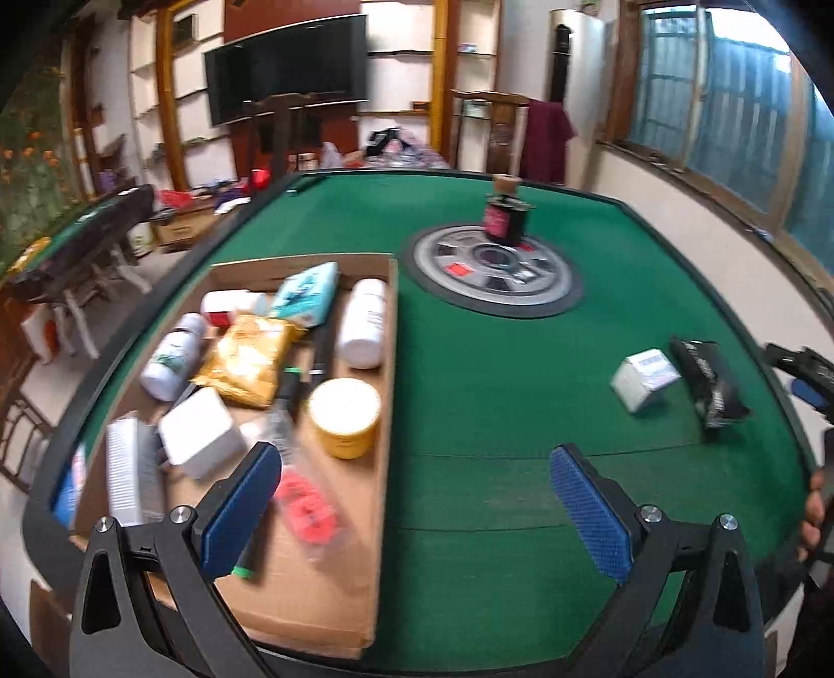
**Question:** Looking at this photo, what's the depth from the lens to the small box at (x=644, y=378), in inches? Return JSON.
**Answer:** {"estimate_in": 7.8}

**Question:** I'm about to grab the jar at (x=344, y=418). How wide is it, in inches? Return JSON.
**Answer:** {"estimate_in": 1.6}

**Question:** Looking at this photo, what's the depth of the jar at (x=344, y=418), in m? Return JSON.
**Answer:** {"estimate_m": 0.168}

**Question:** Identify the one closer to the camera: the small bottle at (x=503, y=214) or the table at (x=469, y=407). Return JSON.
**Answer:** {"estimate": "table"}

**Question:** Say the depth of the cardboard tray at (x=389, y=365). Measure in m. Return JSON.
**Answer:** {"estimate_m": 0.197}

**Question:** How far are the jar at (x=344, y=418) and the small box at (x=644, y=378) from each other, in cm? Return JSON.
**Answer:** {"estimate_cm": 21.4}

